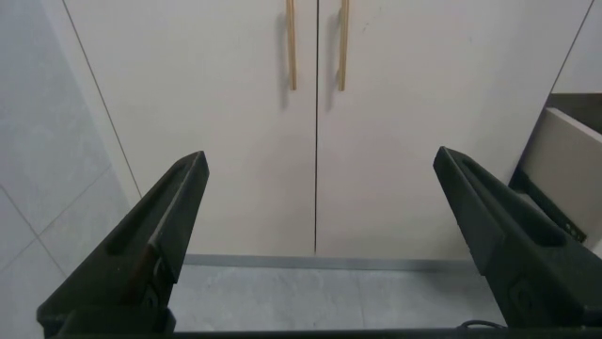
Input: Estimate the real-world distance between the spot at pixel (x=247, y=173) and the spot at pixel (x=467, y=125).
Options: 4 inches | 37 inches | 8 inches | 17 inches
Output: 17 inches
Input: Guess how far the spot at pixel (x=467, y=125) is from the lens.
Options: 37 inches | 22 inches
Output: 22 inches
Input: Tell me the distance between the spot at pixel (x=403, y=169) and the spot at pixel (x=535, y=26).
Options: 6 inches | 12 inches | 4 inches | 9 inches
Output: 12 inches
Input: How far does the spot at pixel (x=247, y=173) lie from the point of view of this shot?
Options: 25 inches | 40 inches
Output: 25 inches
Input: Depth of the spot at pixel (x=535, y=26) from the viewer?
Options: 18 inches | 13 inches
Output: 18 inches
